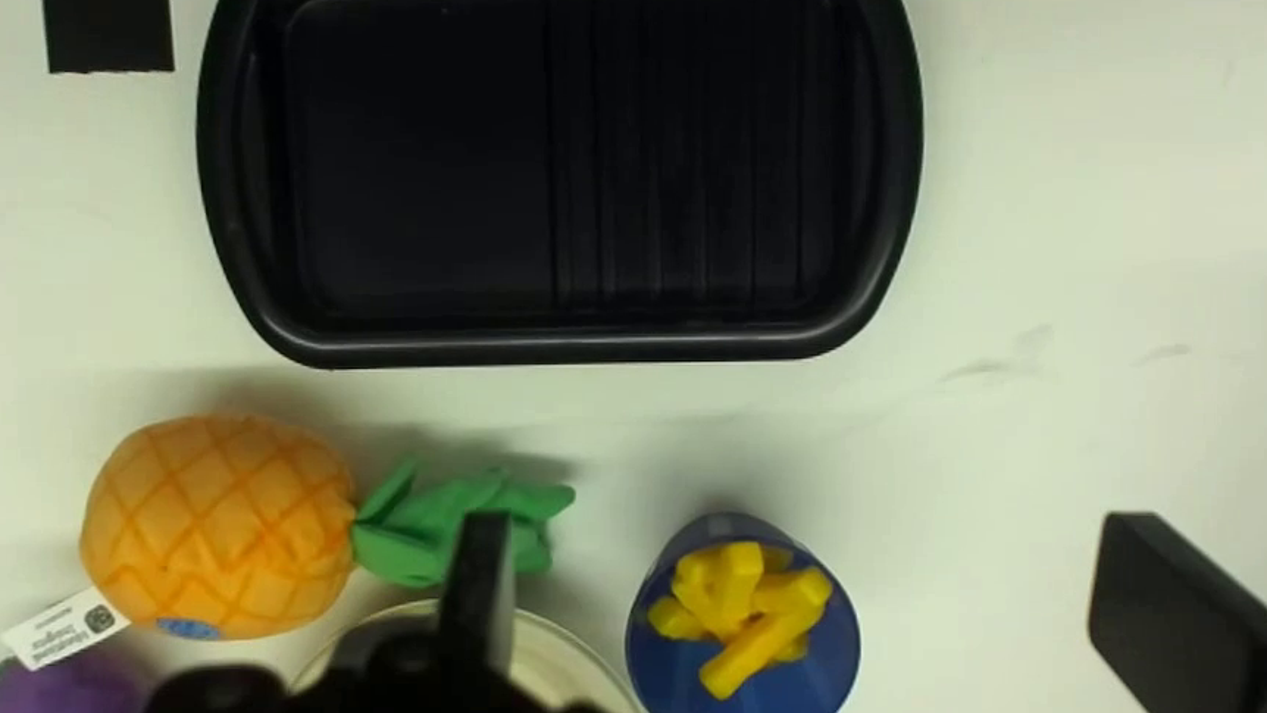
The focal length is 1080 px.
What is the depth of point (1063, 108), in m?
0.398
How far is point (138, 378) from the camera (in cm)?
44.0
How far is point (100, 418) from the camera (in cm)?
44.5
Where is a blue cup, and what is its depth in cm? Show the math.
Pixel: (788, 701)
Endpoints: (643, 580), (842, 704)
Apparent size = √((842 - 643)² + (704 - 580)²) = 234 px
Physical size ≈ 7.7 cm
Depth = focal length × physical size / apparent size = 1080 × 7.7 / 234 = 35.5 cm
